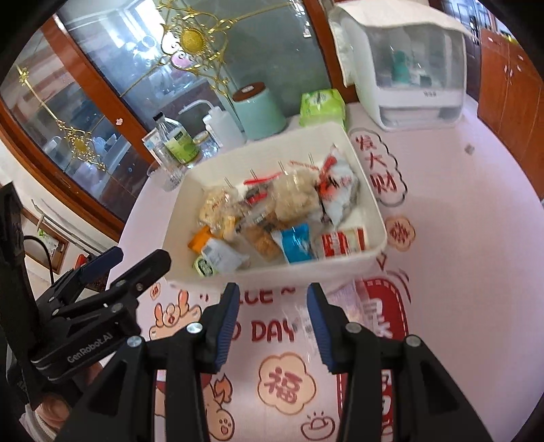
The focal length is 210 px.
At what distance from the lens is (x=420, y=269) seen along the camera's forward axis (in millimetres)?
230

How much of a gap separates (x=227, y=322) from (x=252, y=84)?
0.533 metres

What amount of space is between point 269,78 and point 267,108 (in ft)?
0.439

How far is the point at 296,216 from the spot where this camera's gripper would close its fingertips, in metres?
0.172

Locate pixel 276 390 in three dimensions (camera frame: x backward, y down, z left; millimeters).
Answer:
(-221, 209, -4)

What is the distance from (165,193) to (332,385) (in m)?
0.625

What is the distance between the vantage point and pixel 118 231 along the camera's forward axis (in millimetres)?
1109

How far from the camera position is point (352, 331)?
0.075 m

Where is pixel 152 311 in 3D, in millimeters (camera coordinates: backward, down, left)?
(-361, 164, 253)

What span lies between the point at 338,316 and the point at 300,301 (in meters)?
0.195

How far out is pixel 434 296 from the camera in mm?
205

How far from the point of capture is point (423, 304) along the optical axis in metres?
0.207

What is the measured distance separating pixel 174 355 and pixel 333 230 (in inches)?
10.75

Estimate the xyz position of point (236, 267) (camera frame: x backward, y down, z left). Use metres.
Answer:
(-0.289, 0.047, 0.051)

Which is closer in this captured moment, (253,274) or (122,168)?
(253,274)

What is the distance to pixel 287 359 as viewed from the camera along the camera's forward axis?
24.0 cm

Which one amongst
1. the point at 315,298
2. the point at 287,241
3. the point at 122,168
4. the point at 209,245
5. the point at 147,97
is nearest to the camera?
the point at 315,298

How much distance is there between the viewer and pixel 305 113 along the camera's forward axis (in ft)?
1.326

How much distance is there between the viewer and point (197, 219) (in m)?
0.394

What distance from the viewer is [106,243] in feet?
3.924

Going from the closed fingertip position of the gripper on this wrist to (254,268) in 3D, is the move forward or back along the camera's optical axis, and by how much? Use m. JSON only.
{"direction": "forward", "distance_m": 0.167}

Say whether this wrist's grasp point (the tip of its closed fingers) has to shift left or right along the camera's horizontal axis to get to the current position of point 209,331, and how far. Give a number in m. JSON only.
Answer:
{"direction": "left", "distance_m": 0.028}

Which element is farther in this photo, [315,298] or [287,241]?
[287,241]

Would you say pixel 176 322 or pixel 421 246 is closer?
pixel 421 246

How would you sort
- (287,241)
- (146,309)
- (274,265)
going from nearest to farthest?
(287,241) < (274,265) < (146,309)

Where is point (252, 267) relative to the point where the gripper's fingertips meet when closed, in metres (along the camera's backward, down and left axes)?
(-0.169, 0.012, 0.031)

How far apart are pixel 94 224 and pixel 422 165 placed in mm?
1567
